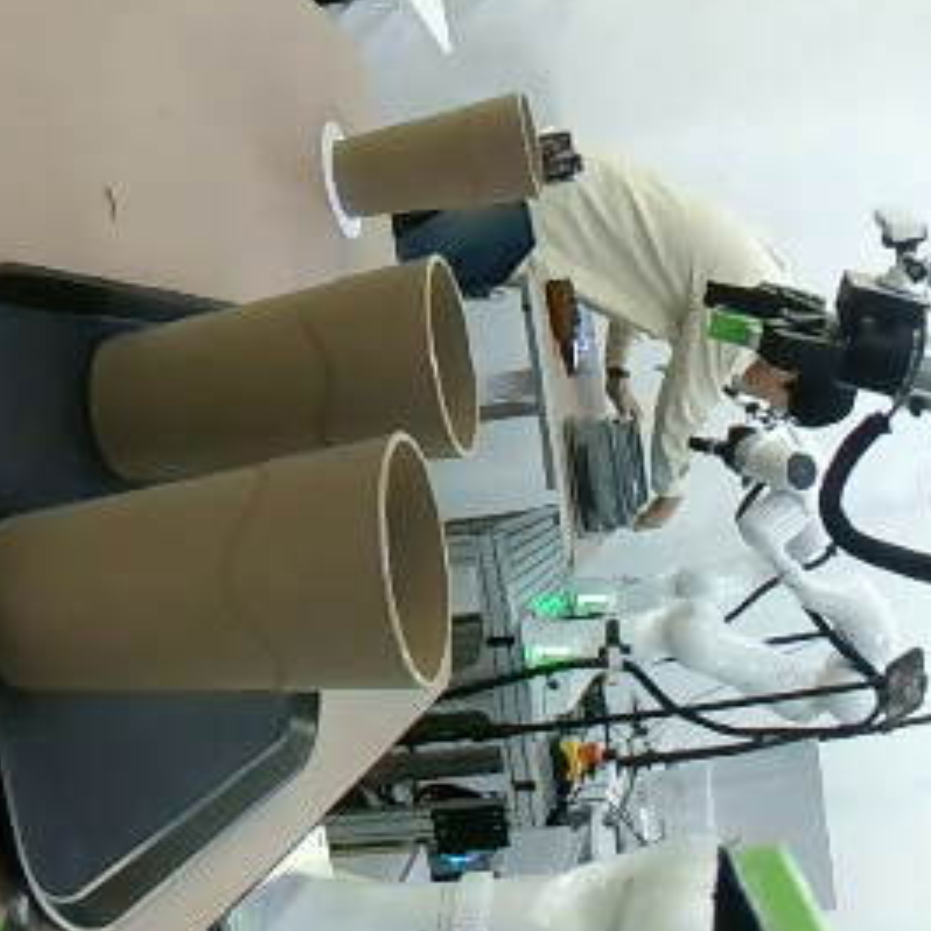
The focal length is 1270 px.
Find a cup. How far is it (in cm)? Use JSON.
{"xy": [288, 572], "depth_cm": 38.4}
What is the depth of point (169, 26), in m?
0.71
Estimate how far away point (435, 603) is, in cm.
45.3
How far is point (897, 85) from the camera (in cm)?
331.5
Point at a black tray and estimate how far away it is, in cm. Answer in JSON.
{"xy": [110, 782], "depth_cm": 50.9}
